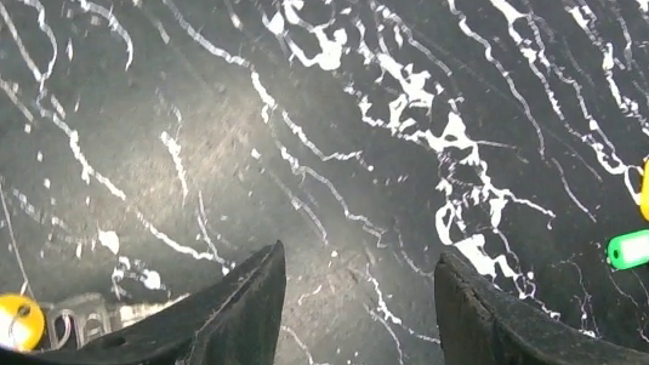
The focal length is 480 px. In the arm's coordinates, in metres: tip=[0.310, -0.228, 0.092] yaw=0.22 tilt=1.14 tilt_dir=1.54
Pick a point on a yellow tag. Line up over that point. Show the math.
Yellow tag: at (11, 317)
Going straight down, the gripper lands at: (278, 270)
Offset right in the picture ≈ -0.097 m
Offset up in the picture ≈ -0.019 m
Picture right, in the arm's axes = (cos(yaw), sin(yaw)) = (cos(0.22), sin(0.22)) = (0.976, 0.218)
Picture up, in the arm's axes = (-sin(yaw), cos(yaw)) = (-0.218, 0.976)
Move = offset right × picture right + offset up × picture up = -0.097 × (0.976, 0.218) + (-0.019) × (-0.218, 0.976) = (-0.091, -0.040) m
New position = tip + move = (0.310, -0.228) + (-0.091, -0.040) = (0.219, -0.268) m
Distance to move = √((-0.091)² + (-0.040)²) = 0.099 m
Lined up to begin with (within 0.02 m)? 0.099 ≥ 0.02, so no
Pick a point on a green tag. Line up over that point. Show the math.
Green tag: at (628, 250)
Going straight down, the gripper lands at: (278, 270)
Offset right in the picture ≈ 0.242 m
Offset up in the picture ≈ 0.020 m
Picture right, in the arm's axes = (cos(yaw), sin(yaw)) = (cos(0.22), sin(0.22)) = (0.976, 0.218)
Picture up, in the arm's axes = (-sin(yaw), cos(yaw)) = (-0.218, 0.976)
Move = offset right × picture right + offset up × picture up = 0.242 × (0.976, 0.218) + 0.020 × (-0.218, 0.976) = (0.232, 0.072) m
New position = tip + move = (0.310, -0.228) + (0.232, 0.072) = (0.542, -0.156) m
Distance to move = √(0.232² + 0.072²) = 0.243 m
Lined up to begin with (within 0.02 m)? 0.243 ≥ 0.02, so no
